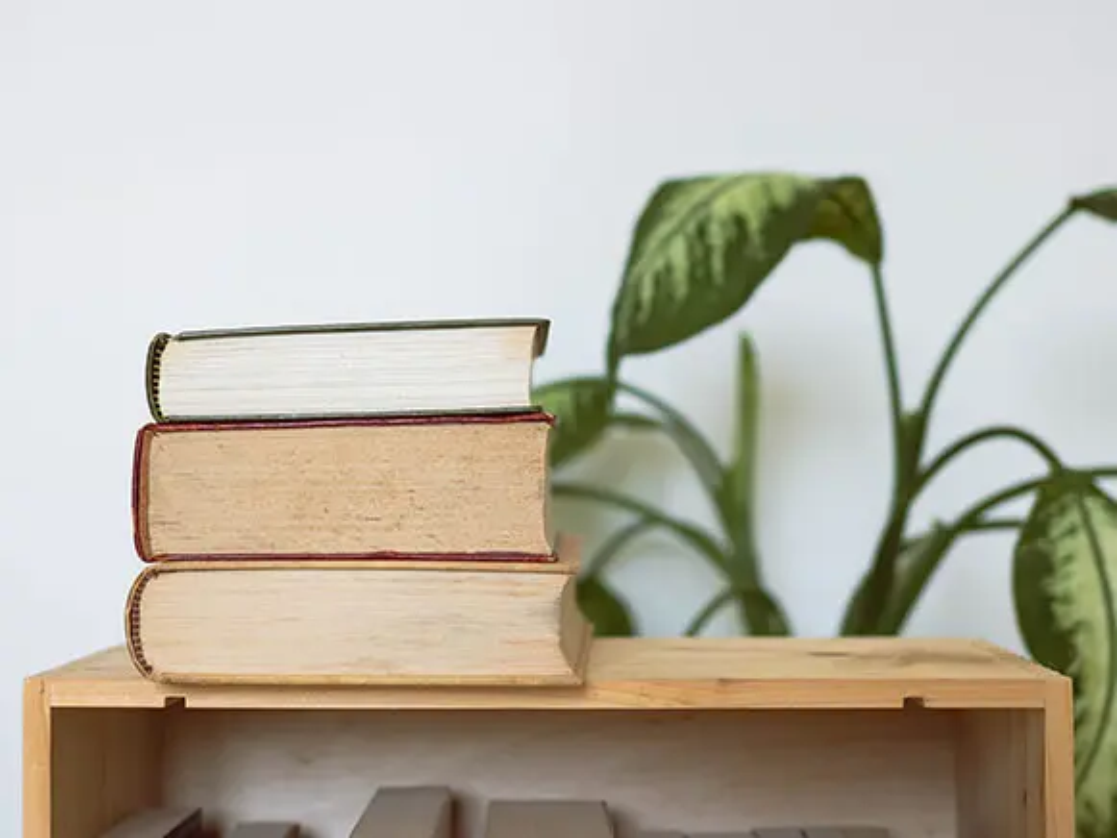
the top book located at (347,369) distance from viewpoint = 26 inches
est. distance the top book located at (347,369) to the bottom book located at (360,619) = 4 inches
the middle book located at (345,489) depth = 26 inches
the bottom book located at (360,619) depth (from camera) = 26 inches
